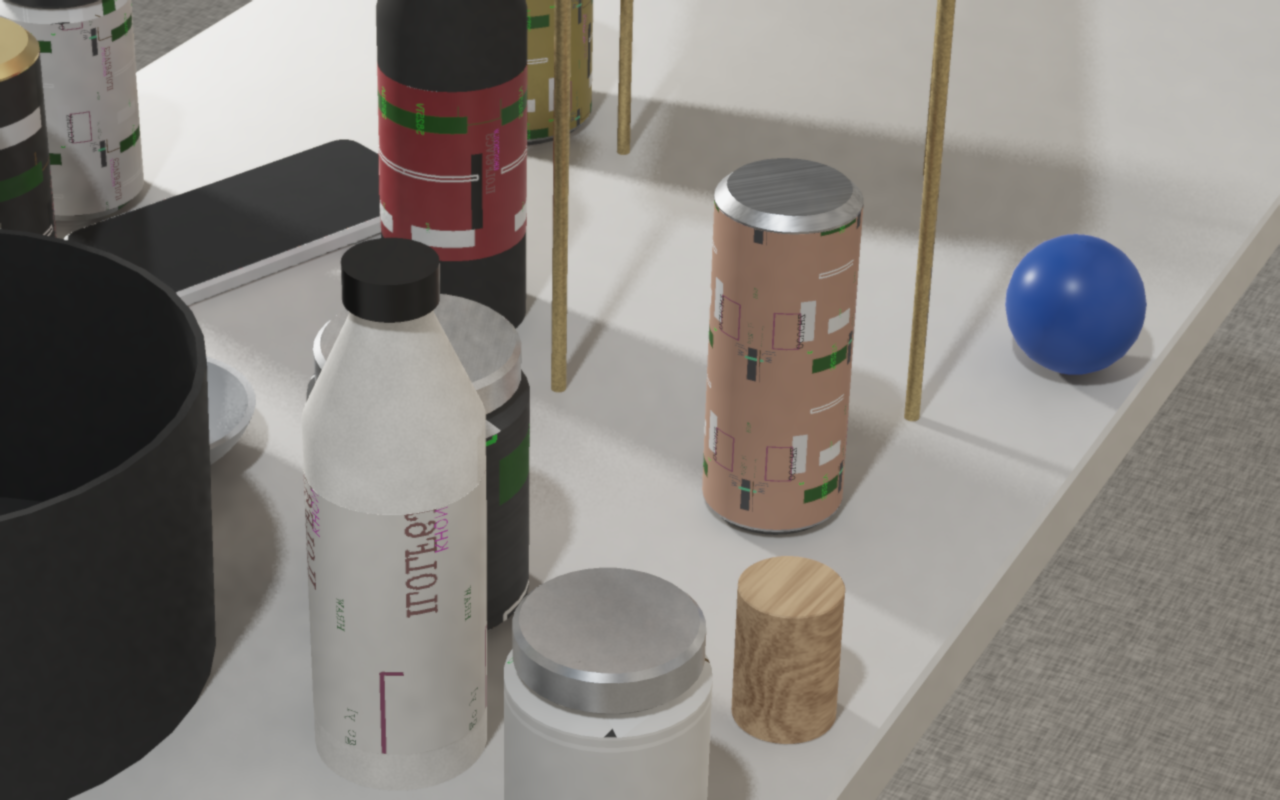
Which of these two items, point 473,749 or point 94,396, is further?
point 94,396

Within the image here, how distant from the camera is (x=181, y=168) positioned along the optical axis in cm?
133.2

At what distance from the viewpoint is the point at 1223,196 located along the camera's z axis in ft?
4.373

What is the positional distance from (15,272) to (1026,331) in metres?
0.400

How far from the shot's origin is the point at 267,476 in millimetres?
1115

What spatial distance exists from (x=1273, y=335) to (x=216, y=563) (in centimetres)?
191.5

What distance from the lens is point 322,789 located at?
95.6cm

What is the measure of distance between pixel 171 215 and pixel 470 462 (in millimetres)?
411

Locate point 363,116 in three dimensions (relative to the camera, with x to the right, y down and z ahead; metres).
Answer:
(-0.131, -0.134, 1.382)

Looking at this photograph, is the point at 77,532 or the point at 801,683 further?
the point at 801,683

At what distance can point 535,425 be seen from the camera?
115.1 cm

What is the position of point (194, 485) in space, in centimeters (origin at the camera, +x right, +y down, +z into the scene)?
(-14.6, 2.8, 95.5)

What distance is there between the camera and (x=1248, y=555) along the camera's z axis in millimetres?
2494

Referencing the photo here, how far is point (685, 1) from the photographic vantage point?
4.939 feet

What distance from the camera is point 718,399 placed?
1068 millimetres

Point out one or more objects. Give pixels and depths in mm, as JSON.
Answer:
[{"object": "jar", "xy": [607, 691], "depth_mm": 853}, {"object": "bottle", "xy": [396, 532], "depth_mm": 904}]

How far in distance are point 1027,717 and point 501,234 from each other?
3.969 ft

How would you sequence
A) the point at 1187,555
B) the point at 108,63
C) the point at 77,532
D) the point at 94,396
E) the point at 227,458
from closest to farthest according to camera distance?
the point at 77,532 → the point at 94,396 → the point at 227,458 → the point at 108,63 → the point at 1187,555
